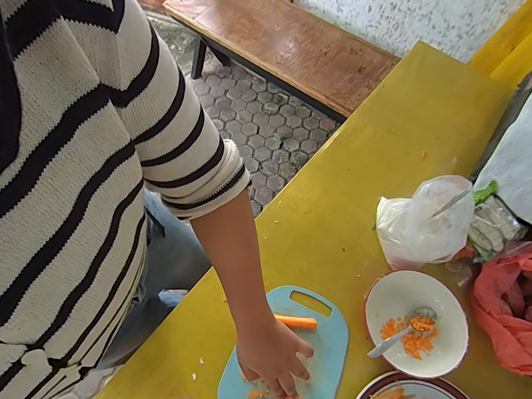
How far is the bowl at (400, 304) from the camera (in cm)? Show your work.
Opposite edges: (416, 271), (416, 377)
Physical size ≈ 18.9 cm
Size in pixels = 377 − 271 = 106 px
Focal length ≈ 290 px
Distance from the camera = focal length × physical size ÷ size in pixels = 290 × 18.9 ÷ 106 = 51.7 cm
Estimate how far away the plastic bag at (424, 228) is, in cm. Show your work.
Opposite edges: (376, 216), (473, 216)
Physical size ≈ 17.9 cm
Size in pixels = 473 − 376 = 97 px
Distance from the camera = focal length × physical size ÷ size in pixels = 290 × 17.9 ÷ 97 = 53.5 cm
